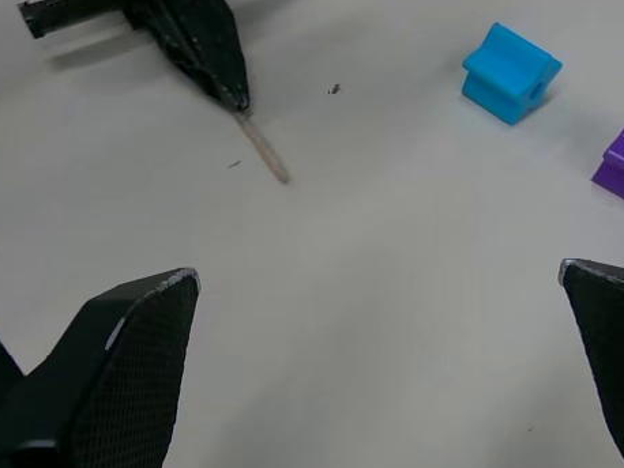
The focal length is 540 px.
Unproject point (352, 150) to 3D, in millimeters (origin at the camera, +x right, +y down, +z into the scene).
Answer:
(17, -34, 220)

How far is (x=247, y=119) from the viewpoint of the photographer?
0.231 metres

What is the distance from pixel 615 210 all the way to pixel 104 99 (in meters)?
0.219

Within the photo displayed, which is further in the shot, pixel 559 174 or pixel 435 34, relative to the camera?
pixel 435 34

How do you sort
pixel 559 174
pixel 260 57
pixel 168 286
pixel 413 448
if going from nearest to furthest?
pixel 168 286 → pixel 413 448 → pixel 559 174 → pixel 260 57

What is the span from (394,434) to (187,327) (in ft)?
0.250

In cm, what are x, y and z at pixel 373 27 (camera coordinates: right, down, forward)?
(3.3, -10.8, 27.8)

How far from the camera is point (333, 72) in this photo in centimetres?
25.3

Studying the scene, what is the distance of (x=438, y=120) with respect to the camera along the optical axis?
0.765ft

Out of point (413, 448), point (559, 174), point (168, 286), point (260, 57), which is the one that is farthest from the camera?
point (260, 57)

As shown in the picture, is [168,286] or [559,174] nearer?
[168,286]

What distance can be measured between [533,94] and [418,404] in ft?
0.480

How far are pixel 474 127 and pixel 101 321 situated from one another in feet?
0.643

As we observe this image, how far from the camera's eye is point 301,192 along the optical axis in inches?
8.06

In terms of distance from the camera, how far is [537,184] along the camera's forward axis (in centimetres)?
20.9

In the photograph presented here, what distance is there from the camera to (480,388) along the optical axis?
0.151 m

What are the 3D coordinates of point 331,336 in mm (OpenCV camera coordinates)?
(6, 32, 167)

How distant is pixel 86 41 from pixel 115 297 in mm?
233

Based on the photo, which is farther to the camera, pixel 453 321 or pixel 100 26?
pixel 100 26

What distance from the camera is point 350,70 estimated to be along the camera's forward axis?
10.03 inches

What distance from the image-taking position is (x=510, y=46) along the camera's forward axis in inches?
8.71

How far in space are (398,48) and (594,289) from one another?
20.5cm

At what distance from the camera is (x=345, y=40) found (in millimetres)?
270
